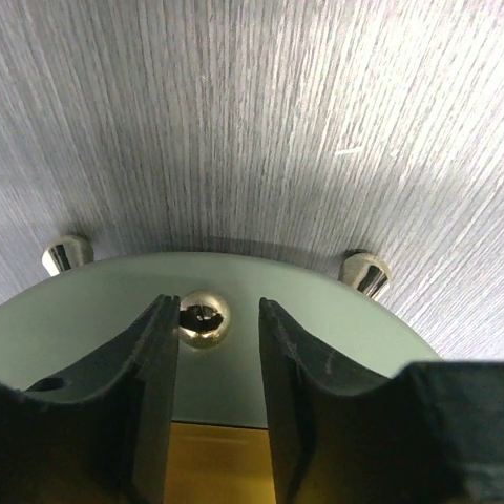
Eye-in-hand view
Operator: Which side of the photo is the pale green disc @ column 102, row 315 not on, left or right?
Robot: Right
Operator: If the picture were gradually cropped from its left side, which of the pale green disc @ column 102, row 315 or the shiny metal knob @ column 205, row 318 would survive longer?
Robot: The shiny metal knob
